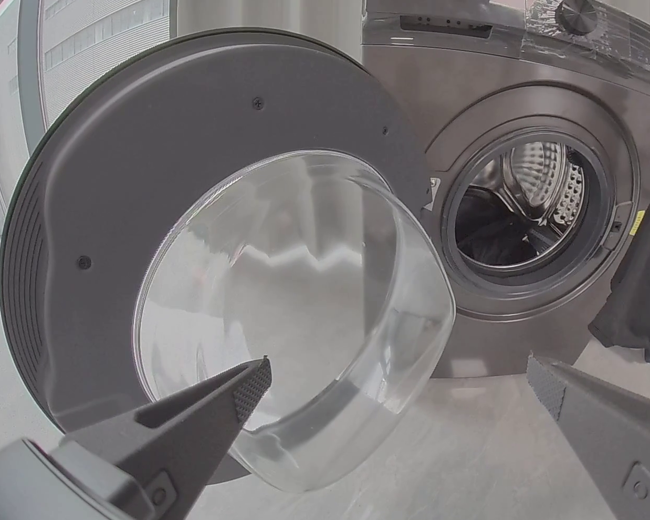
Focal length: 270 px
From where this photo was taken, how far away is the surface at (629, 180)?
It's about 26.6 centimeters away.
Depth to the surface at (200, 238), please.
I'd say 16.9 centimeters.
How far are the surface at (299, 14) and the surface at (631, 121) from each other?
Estimated: 89.1 centimeters.
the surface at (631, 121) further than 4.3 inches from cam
yes
